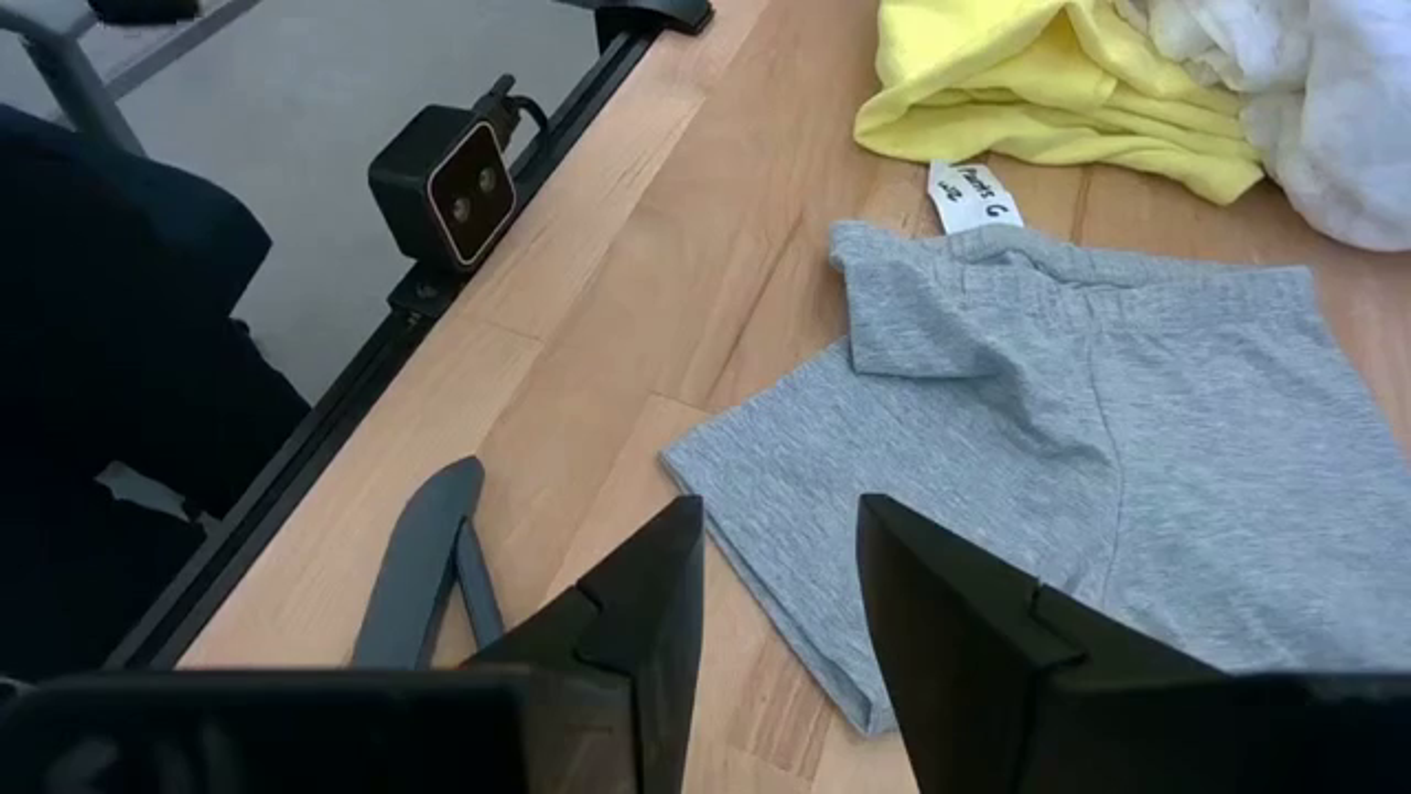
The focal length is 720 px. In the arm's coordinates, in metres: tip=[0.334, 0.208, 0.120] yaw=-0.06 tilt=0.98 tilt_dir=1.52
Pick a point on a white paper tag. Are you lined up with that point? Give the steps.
White paper tag: pixel (973, 199)
Going straight down, the gripper lands at: (753, 707)
Error right in the picture ≈ 0.106 m
Error up in the picture ≈ 0.210 m
Picture right, in the arm's axes = (cos(yaw), sin(yaw)) = (cos(-0.06), sin(-0.06)) = (0.998, -0.060)
Picture up, in the arm's axes = (-sin(yaw), cos(yaw)) = (0.060, 0.998)
Move = error right × picture right + error up × picture up = 0.106 × (0.998, -0.060) + 0.210 × (0.060, 0.998) = (0.118, 0.203) m
Goal = tip + move = (0.334, 0.208) + (0.118, 0.203) = (0.452, 0.411) m
Length of the move = √(0.118² + 0.203²) = 0.235 m
Lined up (within 0.02 m)? 0.235 ≥ 0.02, so no
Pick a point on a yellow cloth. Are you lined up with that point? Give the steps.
Yellow cloth: pixel (1026, 78)
Going straight down, the gripper lands at: (753, 707)
Error right in the picture ≈ 0.129 m
Error up in the picture ≈ 0.250 m
Picture right, in the arm's axes = (cos(yaw), sin(yaw)) = (cos(-0.06), sin(-0.06)) = (0.998, -0.060)
Picture up, in the arm's axes = (-sin(yaw), cos(yaw)) = (0.060, 0.998)
Move = error right × picture right + error up × picture up = 0.129 × (0.998, -0.060) + 0.250 × (0.060, 0.998) = (0.144, 0.242) m
Goal = tip + move = (0.334, 0.208) + (0.144, 0.242) = (0.478, 0.450) m
Length of the move = √(0.144² + 0.242²) = 0.282 m
Lined up (within 0.02 m)? 0.282 ≥ 0.02, so no
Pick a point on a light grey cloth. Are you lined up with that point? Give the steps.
Light grey cloth: pixel (1099, 400)
Going straight down, the gripper lands at: (753, 707)
Error right in the picture ≈ 0.133 m
Error up in the picture ≈ 0.105 m
Picture right, in the arm's axes = (cos(yaw), sin(yaw)) = (cos(-0.06), sin(-0.06)) = (0.998, -0.060)
Picture up, in the arm's axes = (-sin(yaw), cos(yaw)) = (0.060, 0.998)
Move = error right × picture right + error up × picture up = 0.133 × (0.998, -0.060) + 0.105 × (0.060, 0.998) = (0.139, 0.097) m
Goal = tip + move = (0.334, 0.208) + (0.139, 0.097) = (0.473, 0.305) m
Length of the move = √(0.139² + 0.097²) = 0.169 m
Lined up (within 0.02 m)? 0.169 ≥ 0.02, so no
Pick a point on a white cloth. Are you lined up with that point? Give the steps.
White cloth: pixel (1310, 54)
Going straight down, the gripper lands at: (753, 707)
Error right in the picture ≈ 0.224 m
Error up in the picture ≈ 0.223 m
Picture right, in the arm's axes = (cos(yaw), sin(yaw)) = (cos(-0.06), sin(-0.06)) = (0.998, -0.060)
Picture up, in the arm's axes = (-sin(yaw), cos(yaw)) = (0.060, 0.998)
Move = error right × picture right + error up × picture up = 0.224 × (0.998, -0.060) + 0.223 × (0.060, 0.998) = (0.237, 0.209) m
Goal = tip + move = (0.334, 0.208) + (0.237, 0.209) = (0.571, 0.417) m
Length of the move = √(0.237² + 0.209²) = 0.316 m
Lined up (within 0.02 m)? 0.316 ≥ 0.02, so no
